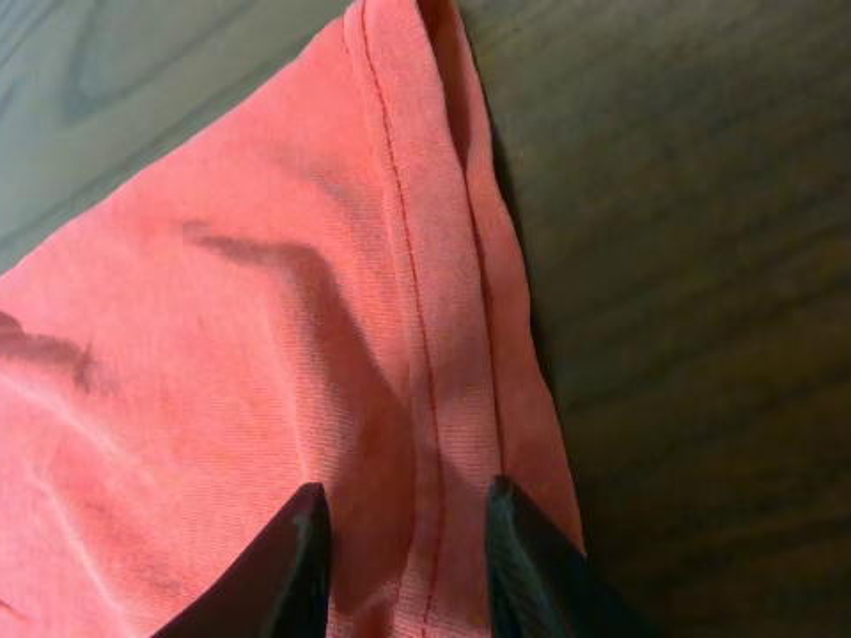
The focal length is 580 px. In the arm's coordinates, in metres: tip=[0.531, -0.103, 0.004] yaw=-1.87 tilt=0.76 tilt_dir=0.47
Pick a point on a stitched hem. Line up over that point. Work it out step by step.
Stitched hem: at (437, 355)
Going straight down, the gripper lands at: (433, 515)
Error right in the image ≈ 0.001 m
Error up in the image ≈ 0.028 m
Image right, in the arm's axes = (cos(yaw), sin(yaw)) = (cos(-1.87), sin(-1.87)) = (-0.295, -0.956)
Image up, in the arm's axes = (-sin(yaw), cos(yaw)) = (0.956, -0.295)
Move = error right × image right + error up × image up = 0.001 × (-0.295, -0.956) + 0.028 × (0.956, -0.295) = (0.026, -0.009) m
New position = tip + move = (0.531, -0.103) + (0.026, -0.009) = (0.557, -0.112) m
Distance to move = √(0.026² + (-0.009)²) = 0.028 m
Lined up before the move (within 0.02 m)? 0.028 ≥ 0.02, so no
